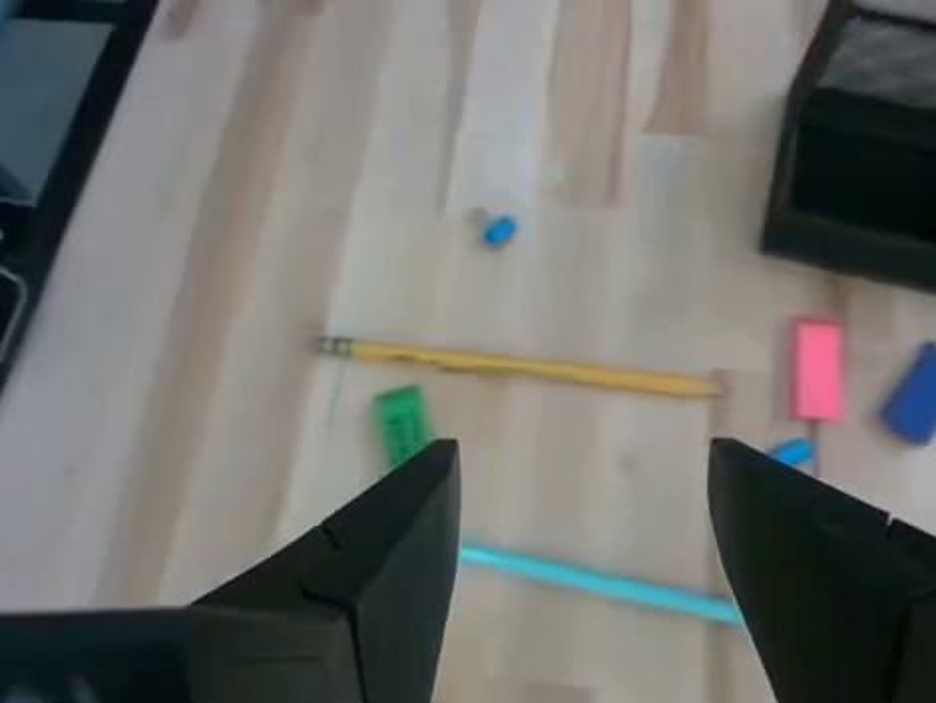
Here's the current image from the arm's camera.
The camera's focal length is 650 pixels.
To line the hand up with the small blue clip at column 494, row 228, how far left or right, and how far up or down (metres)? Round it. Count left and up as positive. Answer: (+0.03, +0.00)
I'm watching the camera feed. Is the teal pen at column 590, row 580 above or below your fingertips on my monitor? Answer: below
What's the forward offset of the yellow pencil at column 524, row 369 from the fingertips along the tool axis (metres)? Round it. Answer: 0.17
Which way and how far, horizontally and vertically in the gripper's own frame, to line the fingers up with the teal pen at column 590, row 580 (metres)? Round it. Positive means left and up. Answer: (-0.01, -0.12)
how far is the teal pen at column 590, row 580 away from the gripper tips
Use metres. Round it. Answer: 0.17
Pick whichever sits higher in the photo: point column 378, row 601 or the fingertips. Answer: the fingertips
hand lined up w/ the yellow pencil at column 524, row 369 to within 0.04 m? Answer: no
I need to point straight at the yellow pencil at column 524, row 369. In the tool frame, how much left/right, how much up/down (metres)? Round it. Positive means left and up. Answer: (+0.02, -0.05)
